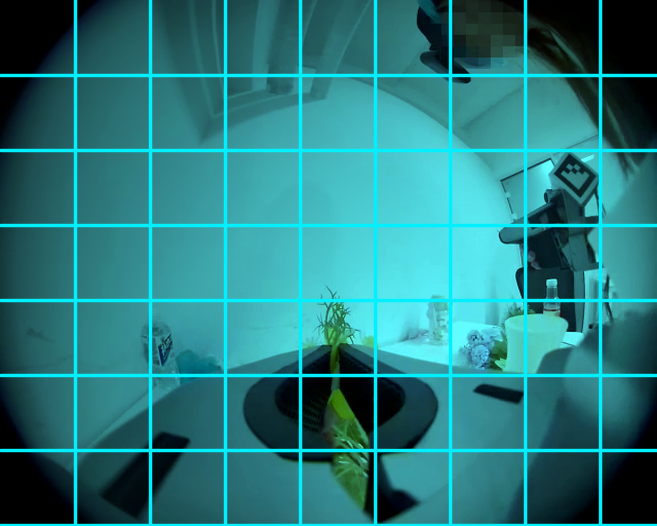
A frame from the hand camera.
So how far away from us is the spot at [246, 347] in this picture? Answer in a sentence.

The spot at [246, 347] sits 39.3 centimeters from the camera.

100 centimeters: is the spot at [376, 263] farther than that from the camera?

no

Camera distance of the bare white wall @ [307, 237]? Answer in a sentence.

The bare white wall @ [307, 237] has a depth from the camera of 49.3 centimeters.

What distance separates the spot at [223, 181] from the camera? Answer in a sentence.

Measured from the camera, the spot at [223, 181] is 42.8 centimeters away.

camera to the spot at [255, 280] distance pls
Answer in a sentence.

Along the camera's viewing axis, the spot at [255, 280] is 42.8 centimeters out.

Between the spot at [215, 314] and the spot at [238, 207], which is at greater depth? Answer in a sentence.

Of the spot at [215, 314] and the spot at [238, 207], the more distant from the viewpoint is the spot at [238, 207].

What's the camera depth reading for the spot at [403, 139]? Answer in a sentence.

The spot at [403, 139] lies at roughly 75.3 centimeters from the camera.

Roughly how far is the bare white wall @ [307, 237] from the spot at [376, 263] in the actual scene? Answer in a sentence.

As the crow flies, the bare white wall @ [307, 237] to the spot at [376, 263] is 26.4 centimeters.

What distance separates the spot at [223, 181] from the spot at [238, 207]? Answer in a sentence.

distance from the spot at [223, 181] to the spot at [238, 207] is roughly 12.3 centimeters

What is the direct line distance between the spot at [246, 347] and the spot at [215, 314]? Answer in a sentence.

The segment joining the spot at [246, 347] and the spot at [215, 314] has a length of 13.4 centimeters.

